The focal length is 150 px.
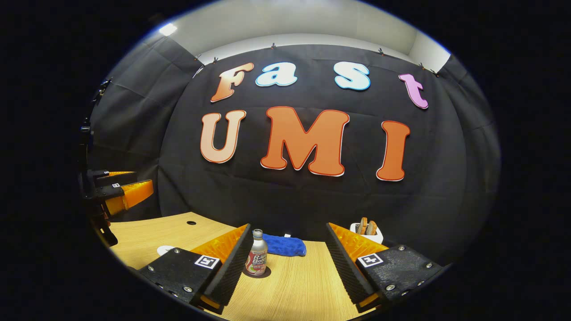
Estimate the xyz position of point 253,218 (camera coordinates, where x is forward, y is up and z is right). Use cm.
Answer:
(62.6, -29.3, -16.2)

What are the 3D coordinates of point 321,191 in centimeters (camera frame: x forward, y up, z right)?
(55.5, -12.5, 13.8)

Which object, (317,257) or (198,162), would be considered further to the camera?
(198,162)

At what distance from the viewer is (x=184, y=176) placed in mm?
703

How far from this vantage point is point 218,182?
65.8 cm

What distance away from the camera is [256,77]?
2.264 feet

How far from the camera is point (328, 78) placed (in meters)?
0.589

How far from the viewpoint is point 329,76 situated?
590 mm

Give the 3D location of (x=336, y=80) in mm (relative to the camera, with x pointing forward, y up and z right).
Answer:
(576, 480, 250)

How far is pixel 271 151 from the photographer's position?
592 mm

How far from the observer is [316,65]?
621 mm

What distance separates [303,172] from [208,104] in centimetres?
74.4

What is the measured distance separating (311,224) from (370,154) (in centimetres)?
42.5

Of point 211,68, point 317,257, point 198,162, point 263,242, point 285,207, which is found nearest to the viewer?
point 263,242

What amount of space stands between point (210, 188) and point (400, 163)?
0.916 metres

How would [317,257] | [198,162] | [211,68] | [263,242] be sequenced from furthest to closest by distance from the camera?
[211,68], [198,162], [317,257], [263,242]

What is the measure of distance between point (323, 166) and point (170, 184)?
0.931m

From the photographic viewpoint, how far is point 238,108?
2.183 ft

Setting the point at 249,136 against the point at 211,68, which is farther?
the point at 211,68

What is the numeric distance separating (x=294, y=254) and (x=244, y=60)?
1.330 meters

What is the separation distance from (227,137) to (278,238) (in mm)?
595

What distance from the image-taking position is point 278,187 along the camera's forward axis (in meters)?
0.594

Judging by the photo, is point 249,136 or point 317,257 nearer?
point 317,257
